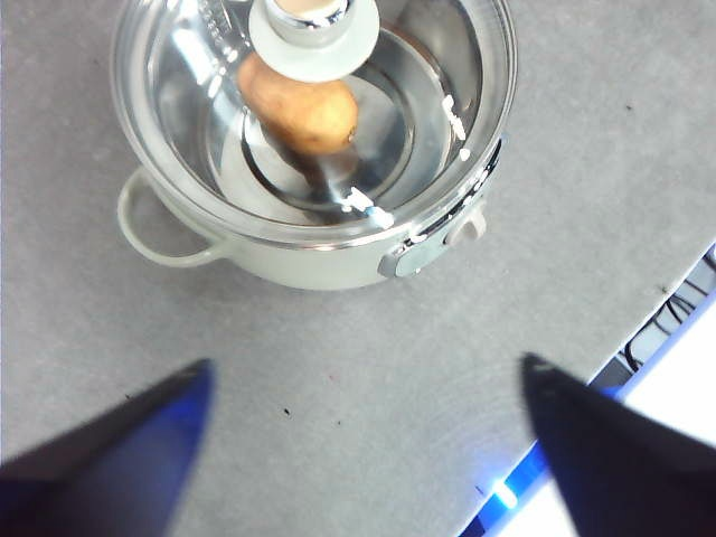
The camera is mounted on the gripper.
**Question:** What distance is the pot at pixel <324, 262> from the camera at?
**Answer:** 12.4 inches

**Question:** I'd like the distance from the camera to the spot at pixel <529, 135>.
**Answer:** 17.8 inches

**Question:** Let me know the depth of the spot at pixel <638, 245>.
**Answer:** 17.0 inches

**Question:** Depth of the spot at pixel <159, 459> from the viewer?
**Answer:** 3.4 inches

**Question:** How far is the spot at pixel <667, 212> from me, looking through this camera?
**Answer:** 17.2 inches

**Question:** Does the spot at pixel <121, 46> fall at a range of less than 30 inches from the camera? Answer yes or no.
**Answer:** yes

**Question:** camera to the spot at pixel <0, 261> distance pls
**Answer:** 17.0 inches

